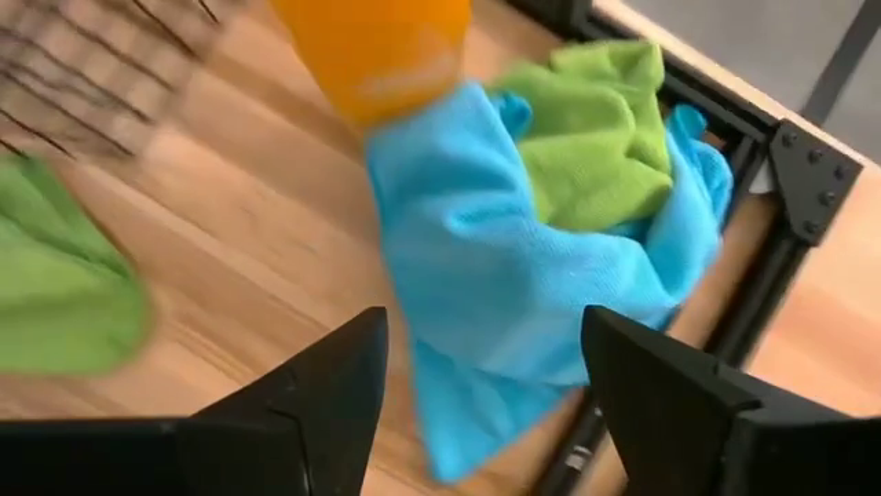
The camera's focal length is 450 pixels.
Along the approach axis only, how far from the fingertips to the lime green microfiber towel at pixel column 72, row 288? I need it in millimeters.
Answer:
roughly 142mm
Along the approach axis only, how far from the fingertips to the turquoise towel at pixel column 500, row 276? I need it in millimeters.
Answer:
roughly 89mm
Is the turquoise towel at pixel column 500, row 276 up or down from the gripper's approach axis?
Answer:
down
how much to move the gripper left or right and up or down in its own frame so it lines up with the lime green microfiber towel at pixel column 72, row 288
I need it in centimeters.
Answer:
left by 23.7cm and down by 6.0cm
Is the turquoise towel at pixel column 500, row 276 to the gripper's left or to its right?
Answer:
right
